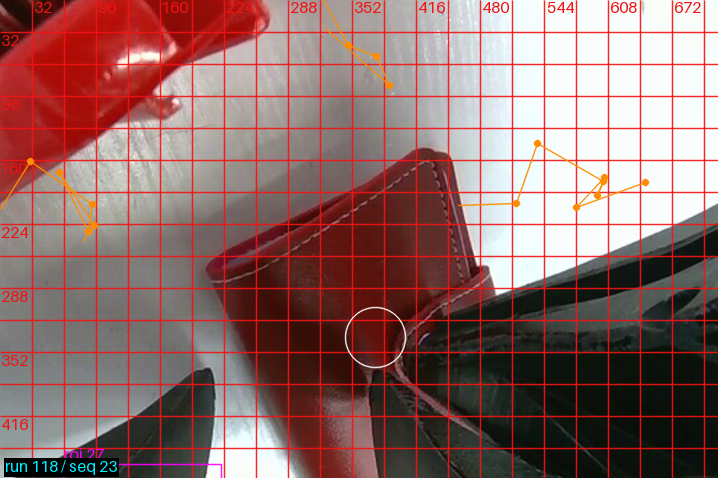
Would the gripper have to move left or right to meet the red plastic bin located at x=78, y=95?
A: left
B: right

A

